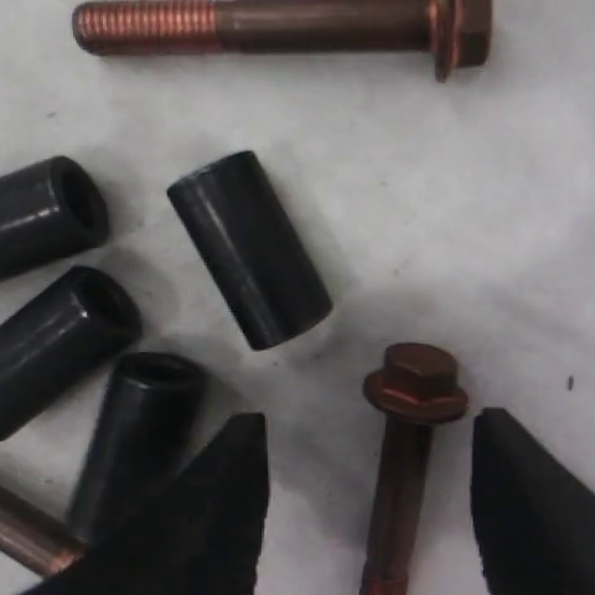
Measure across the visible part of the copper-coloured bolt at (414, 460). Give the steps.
True size ≈ 4.6 cm
Edge pixels: (413, 550), (416, 343)
Size in the image = sqrt((416 - 413)^2 + (550 - 343)^2) = 207 px
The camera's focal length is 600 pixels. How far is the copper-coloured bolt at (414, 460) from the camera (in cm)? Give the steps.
Distance = focal length * true size / size in the image = 600 * 4.6 / 207 = 13.3 cm
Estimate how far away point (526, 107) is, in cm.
12.4
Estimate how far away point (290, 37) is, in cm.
11.4
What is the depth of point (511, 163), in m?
0.126
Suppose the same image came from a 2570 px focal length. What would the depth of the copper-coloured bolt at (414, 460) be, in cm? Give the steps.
Distance = focal length * true size / size in the image = 2570 * 4.6 / 207 = 57.1 cm
